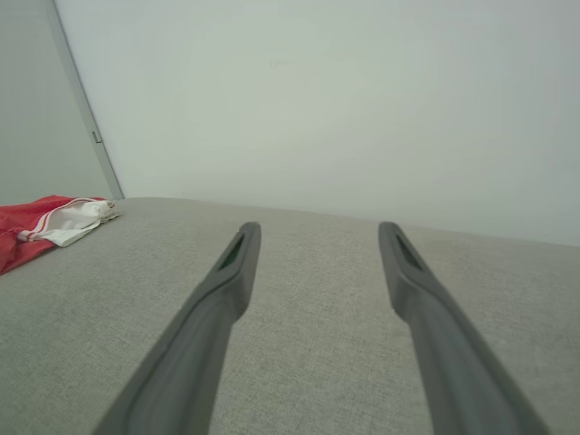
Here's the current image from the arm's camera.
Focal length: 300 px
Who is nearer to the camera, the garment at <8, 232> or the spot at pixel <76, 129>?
garment at <8, 232>
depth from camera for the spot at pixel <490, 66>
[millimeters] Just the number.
443
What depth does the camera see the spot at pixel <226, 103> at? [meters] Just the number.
0.700
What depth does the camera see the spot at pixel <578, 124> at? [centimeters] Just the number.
41.8
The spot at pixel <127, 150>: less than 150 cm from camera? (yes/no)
yes
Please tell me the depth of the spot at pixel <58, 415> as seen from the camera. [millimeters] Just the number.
231
